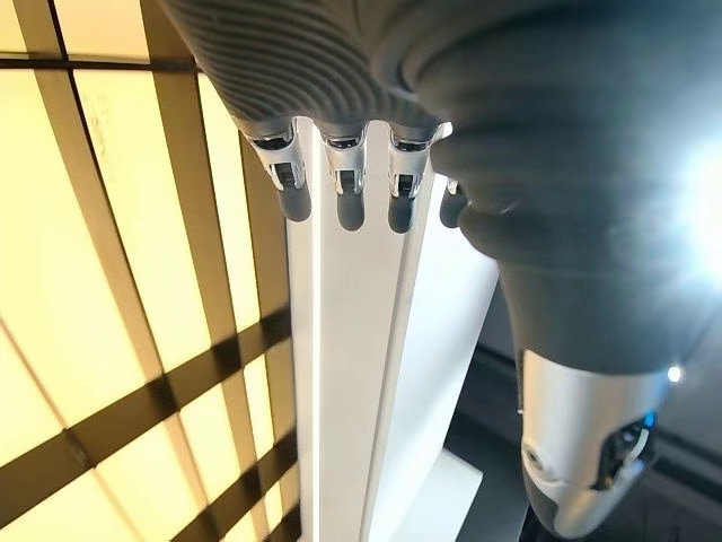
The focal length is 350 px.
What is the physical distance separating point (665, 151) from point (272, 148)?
4.43 inches

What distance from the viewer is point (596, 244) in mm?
64

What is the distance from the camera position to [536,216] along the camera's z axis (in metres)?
0.066

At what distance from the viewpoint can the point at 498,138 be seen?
0.061 meters

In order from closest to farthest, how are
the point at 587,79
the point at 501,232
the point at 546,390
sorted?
the point at 587,79 → the point at 501,232 → the point at 546,390

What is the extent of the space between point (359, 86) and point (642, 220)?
6.5cm

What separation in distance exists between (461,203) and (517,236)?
0.322 feet

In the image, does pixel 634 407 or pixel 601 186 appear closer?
pixel 601 186

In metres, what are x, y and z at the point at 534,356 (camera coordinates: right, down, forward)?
(0.044, 0.017, 0.095)

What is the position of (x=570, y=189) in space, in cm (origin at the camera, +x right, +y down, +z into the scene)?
(3.4, -1.7, 6.0)

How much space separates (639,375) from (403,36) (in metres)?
0.090

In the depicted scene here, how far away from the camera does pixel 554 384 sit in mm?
97

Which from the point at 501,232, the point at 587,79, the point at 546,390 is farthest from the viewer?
the point at 546,390

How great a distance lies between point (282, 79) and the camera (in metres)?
0.085

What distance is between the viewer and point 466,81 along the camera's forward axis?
5.9 cm

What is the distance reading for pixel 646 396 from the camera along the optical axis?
89mm

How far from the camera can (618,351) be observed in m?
0.083

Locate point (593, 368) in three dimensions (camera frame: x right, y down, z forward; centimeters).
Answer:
(5.5, 1.9, 8.7)

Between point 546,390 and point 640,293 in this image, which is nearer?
point 640,293

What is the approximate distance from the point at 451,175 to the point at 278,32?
0.046 metres

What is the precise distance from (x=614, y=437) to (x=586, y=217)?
69 millimetres

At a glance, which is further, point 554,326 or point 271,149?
point 271,149

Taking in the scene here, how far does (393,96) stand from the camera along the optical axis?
8.5 centimetres
